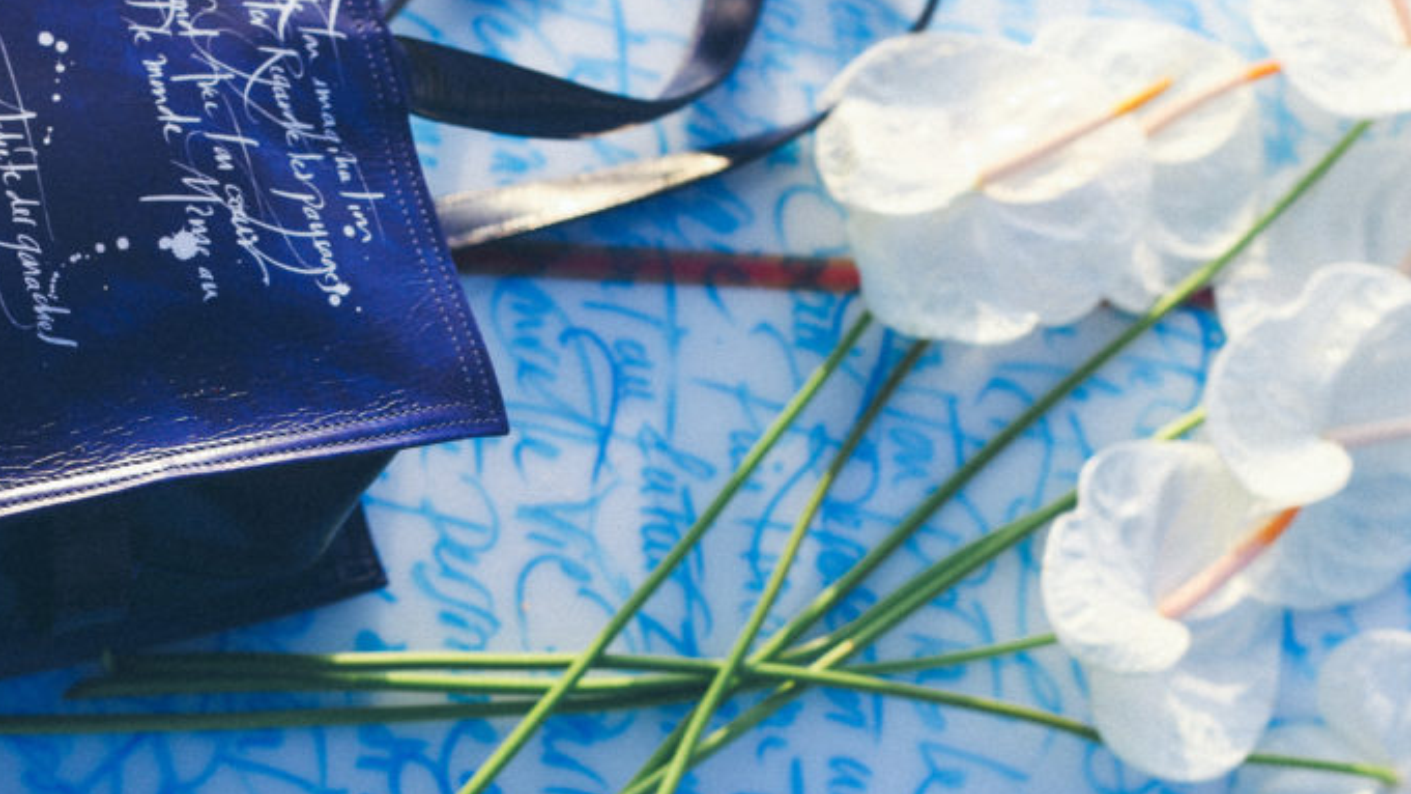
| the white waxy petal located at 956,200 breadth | 9 centimetres |
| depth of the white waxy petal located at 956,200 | 61 centimetres |
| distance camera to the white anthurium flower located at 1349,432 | 60 centimetres |
